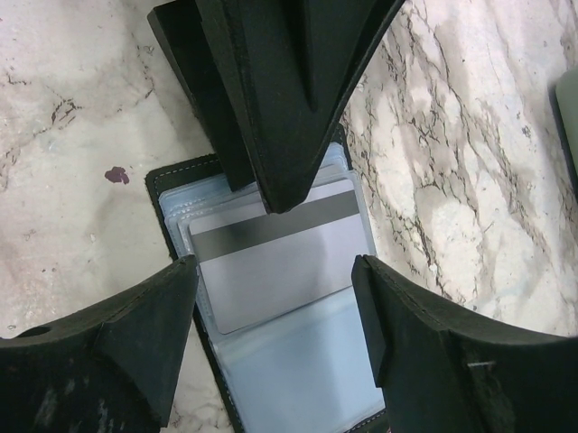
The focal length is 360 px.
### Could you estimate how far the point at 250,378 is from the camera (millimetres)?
167 mm

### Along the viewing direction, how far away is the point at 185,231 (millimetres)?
159 mm

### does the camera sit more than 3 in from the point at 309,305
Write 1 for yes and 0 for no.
1

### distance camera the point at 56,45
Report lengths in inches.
5.9 in

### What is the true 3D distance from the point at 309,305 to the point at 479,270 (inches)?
5.2 in

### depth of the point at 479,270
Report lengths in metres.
0.239 m

